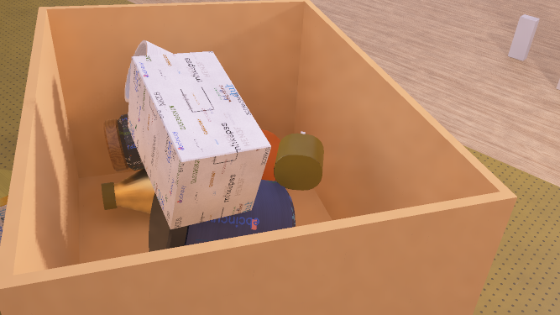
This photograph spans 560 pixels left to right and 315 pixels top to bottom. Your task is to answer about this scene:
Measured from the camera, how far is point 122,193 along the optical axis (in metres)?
0.599

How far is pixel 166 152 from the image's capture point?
0.371m

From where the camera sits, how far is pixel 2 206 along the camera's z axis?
17.42 inches

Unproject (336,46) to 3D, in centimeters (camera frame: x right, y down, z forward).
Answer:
(6.0, -11.8, 56.8)

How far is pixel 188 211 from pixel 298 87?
1.158 feet

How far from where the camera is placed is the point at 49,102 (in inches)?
19.16

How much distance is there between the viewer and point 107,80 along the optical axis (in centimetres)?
62.5

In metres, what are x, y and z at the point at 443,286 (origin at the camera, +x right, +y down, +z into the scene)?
(0.114, 0.089, 0.367)

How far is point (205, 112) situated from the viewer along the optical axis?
385 millimetres

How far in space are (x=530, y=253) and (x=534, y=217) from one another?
0.239ft

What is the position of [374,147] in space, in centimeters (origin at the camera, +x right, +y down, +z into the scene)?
(9.1, -1.0, 50.8)

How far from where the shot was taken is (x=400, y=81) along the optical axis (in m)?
2.749

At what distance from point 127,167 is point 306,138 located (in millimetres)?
227

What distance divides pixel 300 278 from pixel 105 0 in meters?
1.116

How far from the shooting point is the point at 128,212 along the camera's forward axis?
0.635m

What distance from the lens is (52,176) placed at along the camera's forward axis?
446mm
